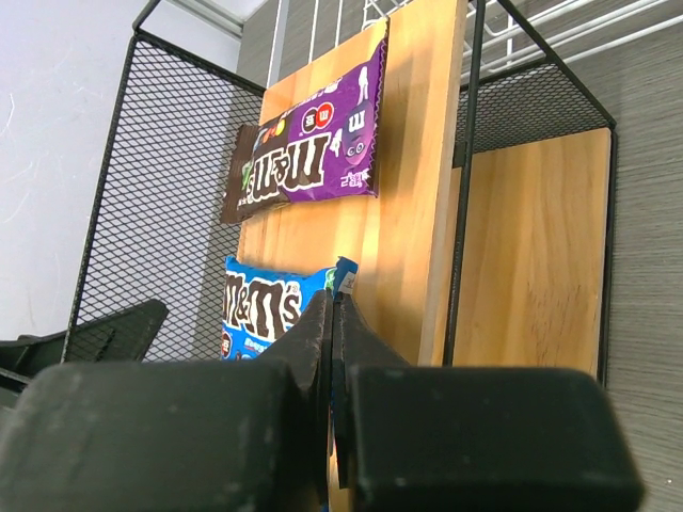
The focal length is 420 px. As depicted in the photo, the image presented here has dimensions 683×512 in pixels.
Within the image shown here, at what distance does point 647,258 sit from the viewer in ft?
0.776

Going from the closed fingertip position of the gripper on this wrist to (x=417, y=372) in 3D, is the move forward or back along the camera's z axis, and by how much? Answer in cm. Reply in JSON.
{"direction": "back", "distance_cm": 11.5}

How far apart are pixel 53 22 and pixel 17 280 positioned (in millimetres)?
391

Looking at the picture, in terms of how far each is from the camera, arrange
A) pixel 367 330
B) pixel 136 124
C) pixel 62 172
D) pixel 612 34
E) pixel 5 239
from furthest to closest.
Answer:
pixel 136 124 > pixel 62 172 > pixel 5 239 > pixel 612 34 > pixel 367 330

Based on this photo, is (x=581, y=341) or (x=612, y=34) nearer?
(x=581, y=341)

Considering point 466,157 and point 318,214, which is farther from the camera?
point 318,214

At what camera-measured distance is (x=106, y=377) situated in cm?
3.4

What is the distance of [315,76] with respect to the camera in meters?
0.226

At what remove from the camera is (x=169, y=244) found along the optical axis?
0.735 meters

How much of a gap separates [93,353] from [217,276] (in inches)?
14.98

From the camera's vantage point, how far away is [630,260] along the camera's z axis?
24.3 centimetres

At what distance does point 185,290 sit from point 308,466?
0.719 metres

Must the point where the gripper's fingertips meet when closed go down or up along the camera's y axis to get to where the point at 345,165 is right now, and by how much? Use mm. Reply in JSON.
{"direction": "up", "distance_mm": 53}

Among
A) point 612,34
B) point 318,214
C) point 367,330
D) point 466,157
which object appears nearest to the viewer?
point 367,330

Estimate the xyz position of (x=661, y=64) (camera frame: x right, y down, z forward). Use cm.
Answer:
(19.2, -11.5, 24.9)

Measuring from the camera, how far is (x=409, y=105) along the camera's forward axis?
0.167 m

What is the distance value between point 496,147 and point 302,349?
0.265 meters

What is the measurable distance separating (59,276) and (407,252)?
65.5 cm

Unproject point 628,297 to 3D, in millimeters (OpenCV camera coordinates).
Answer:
(166, 24, 240)

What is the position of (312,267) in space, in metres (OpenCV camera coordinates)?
(-0.014, 0.005, 0.195)

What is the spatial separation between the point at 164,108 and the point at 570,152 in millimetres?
699

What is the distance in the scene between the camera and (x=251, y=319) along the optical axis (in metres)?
0.187

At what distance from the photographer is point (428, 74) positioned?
16.2 cm

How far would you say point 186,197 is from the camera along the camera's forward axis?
0.758m

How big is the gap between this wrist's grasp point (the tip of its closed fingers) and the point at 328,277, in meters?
0.010

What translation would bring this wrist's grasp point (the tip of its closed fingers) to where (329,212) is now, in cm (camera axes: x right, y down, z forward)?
(-0.4, -3.8, 4.5)
